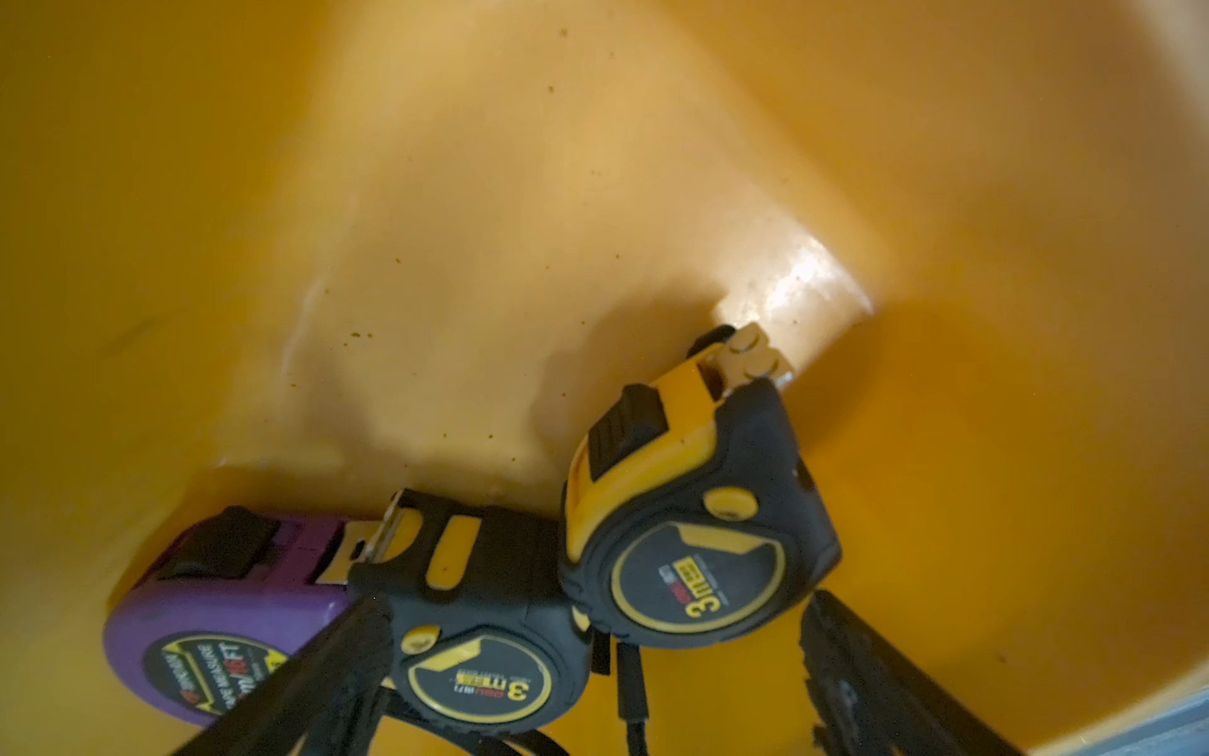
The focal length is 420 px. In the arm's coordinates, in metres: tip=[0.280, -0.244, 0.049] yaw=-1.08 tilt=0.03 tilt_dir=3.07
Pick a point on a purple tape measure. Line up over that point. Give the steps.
Purple tape measure: at (215, 627)
Spot straight below the gripper: (597, 603)
Offset right in the picture ≈ -0.098 m
Offset up in the picture ≈ -0.016 m
Picture right, in the arm's axes = (cos(yaw), sin(yaw)) = (cos(-1.08), sin(-1.08)) = (0.471, -0.882)
Picture up, in the arm's axes = (-sin(yaw), cos(yaw)) = (0.882, 0.471)
Move = offset right × picture right + offset up × picture up = -0.098 × (0.471, -0.882) + (-0.016) × (0.882, 0.471) = (-0.060, 0.079) m
Target = tip + move = (0.280, -0.244) + (-0.060, 0.079) = (0.220, -0.165) m
Length of the move = √((-0.060)² + 0.079²) = 0.099 m
Lined up already (within 0.02 m)? 0.099 ≥ 0.02, so no
